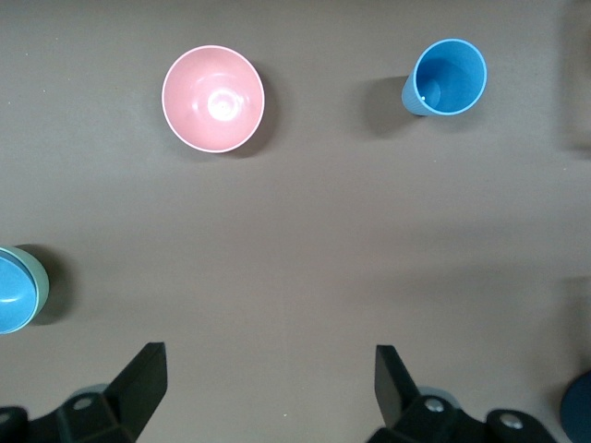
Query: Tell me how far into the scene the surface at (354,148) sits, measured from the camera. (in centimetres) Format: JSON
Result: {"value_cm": 51.8}
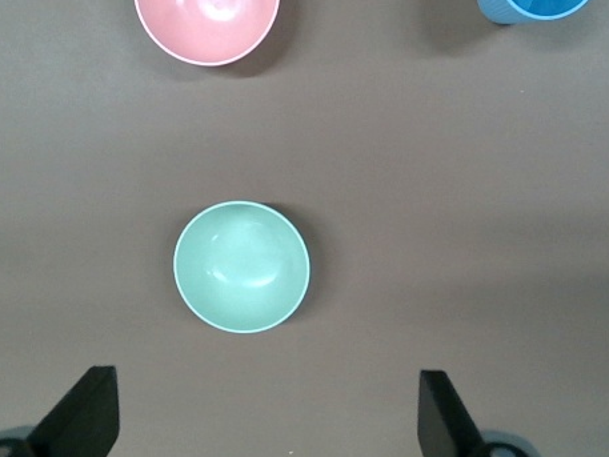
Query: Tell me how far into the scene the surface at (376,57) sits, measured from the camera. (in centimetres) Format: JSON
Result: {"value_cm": 50.8}
